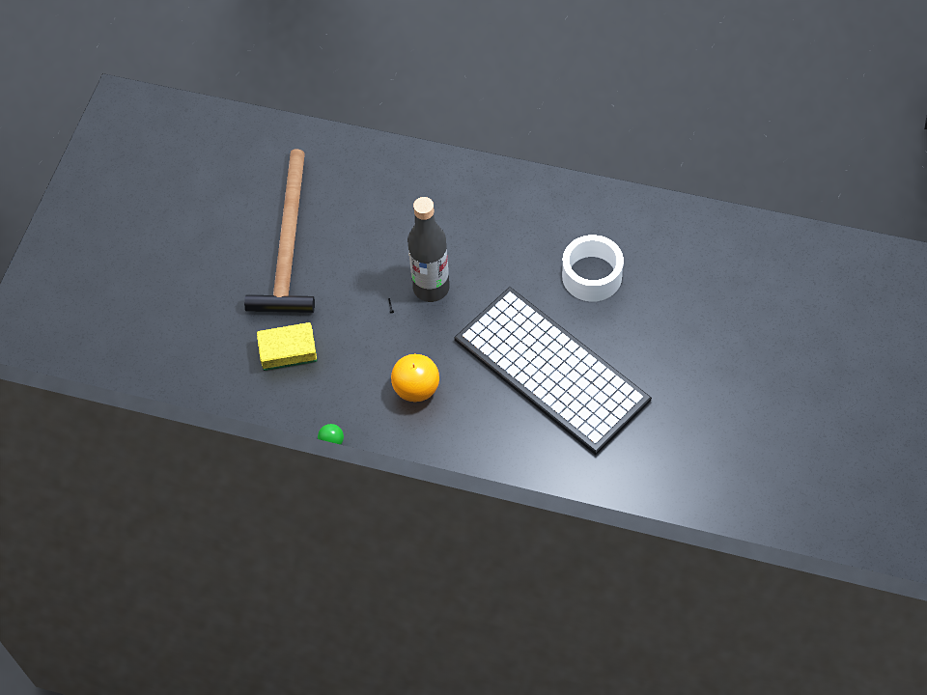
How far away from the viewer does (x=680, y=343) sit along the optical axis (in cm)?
265.7

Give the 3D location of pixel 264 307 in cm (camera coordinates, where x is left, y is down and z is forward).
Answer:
(32.1, -6.5, 269.4)

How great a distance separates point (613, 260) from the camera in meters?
2.712

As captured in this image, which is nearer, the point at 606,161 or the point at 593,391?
the point at 593,391

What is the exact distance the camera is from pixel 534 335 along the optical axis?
2.654 meters

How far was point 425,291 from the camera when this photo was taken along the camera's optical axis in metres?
2.684

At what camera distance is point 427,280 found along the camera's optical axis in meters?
2.654

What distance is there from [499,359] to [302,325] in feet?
1.043

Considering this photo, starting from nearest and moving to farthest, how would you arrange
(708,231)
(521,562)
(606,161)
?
(521,562)
(708,231)
(606,161)

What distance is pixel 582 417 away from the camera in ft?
8.457

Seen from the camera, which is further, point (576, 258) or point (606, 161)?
point (606, 161)

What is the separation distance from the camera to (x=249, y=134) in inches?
113.94

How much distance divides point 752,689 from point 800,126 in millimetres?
2024

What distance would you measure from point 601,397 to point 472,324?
241 mm

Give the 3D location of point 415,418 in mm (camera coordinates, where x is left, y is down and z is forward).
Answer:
(74, 111, 2606)

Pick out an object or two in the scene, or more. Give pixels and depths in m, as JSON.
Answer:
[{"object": "ball", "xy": [331, 433], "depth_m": 2.553}]

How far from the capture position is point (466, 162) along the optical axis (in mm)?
2848

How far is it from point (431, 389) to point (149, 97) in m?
0.800
